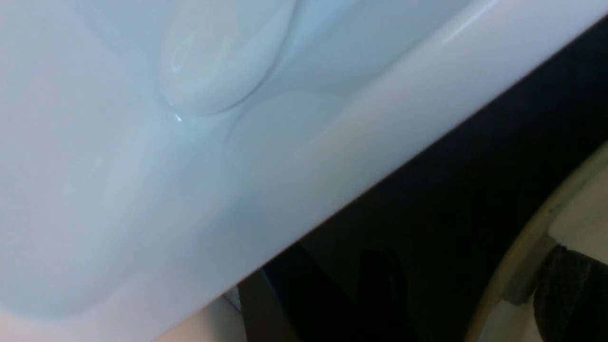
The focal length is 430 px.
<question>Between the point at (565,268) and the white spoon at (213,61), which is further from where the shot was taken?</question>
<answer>the white spoon at (213,61)</answer>
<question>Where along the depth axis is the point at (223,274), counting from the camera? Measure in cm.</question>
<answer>8.9 cm</answer>
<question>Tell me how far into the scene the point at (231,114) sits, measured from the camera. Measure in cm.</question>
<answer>18.2 cm</answer>
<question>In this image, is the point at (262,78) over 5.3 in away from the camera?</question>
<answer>yes</answer>
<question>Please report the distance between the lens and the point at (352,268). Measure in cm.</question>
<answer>18.2 cm</answer>
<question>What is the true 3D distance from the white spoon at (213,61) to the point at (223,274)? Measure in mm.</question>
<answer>111 mm</answer>
